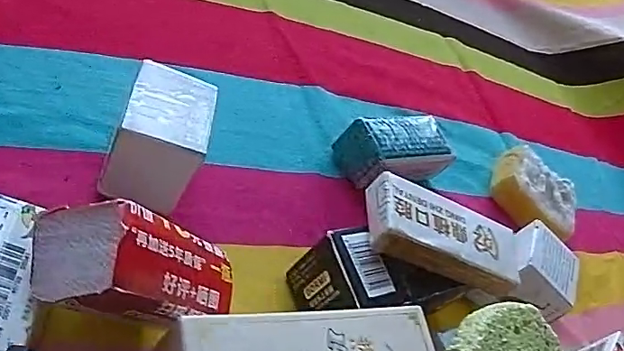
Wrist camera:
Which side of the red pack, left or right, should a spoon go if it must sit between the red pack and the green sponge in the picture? right
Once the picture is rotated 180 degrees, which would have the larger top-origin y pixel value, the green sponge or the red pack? the red pack
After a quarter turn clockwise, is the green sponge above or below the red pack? below
